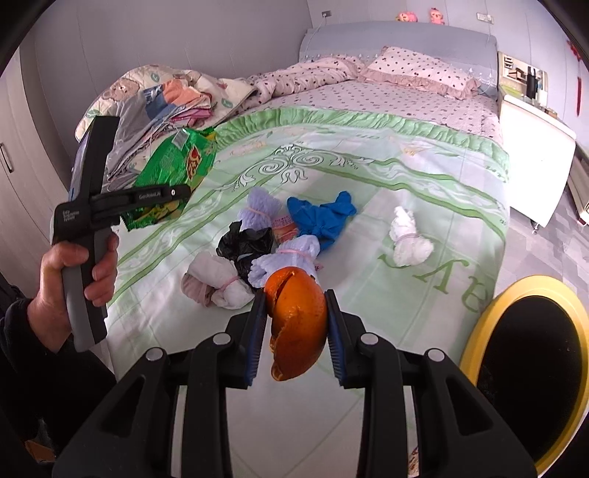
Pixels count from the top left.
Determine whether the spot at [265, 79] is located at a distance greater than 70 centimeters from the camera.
Yes

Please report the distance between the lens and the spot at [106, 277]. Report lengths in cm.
Approximately 16 centimeters

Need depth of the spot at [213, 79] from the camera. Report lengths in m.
Approximately 1.04 meters

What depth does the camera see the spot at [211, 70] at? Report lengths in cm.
Approximately 145 centimeters

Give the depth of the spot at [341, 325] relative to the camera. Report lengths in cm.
Approximately 9 centimeters

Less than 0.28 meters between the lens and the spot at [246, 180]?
No

